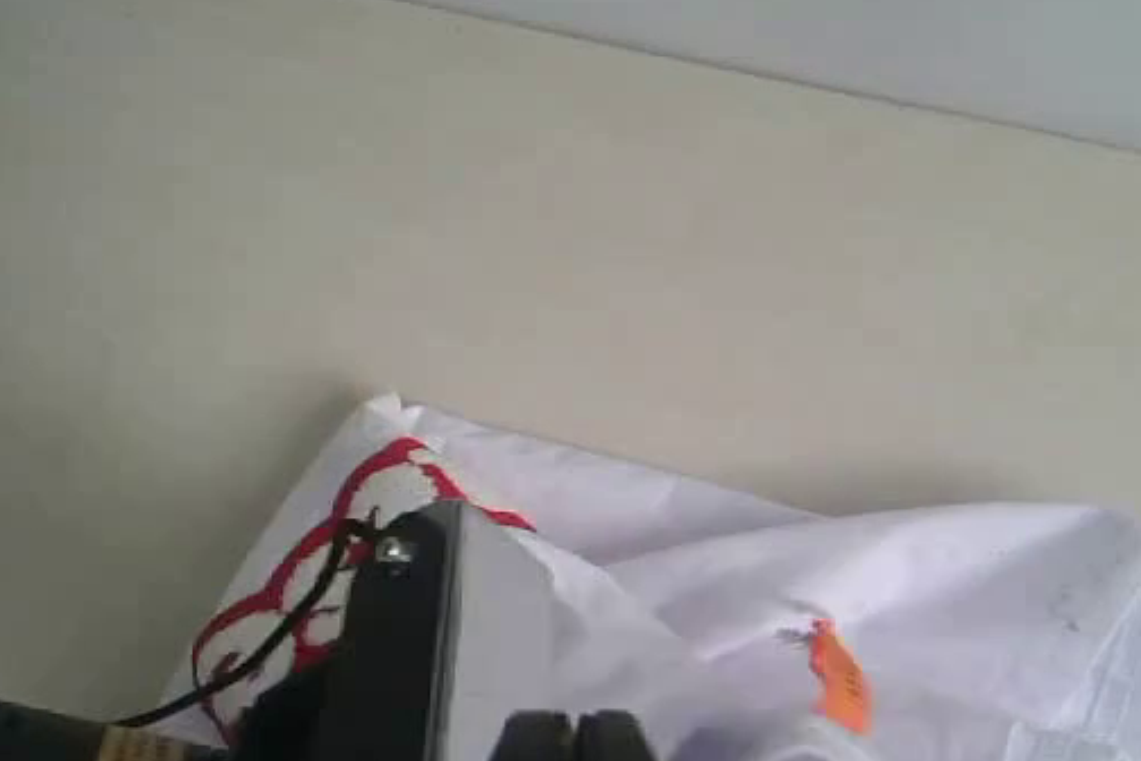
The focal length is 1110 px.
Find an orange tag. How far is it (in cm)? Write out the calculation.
Pixel: (847, 691)
Opposite edges: (824, 620), (855, 733)
Size in pixels = √((855 − 824)² + (733 − 620)²) = 117 px
True size ≈ 3.9 cm
Depth = focal length × true size / size in pixels = 1110 × 3.9 / 117 = 37.0 cm
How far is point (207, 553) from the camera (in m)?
0.486
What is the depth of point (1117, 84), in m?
0.426
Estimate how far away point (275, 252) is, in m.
0.528
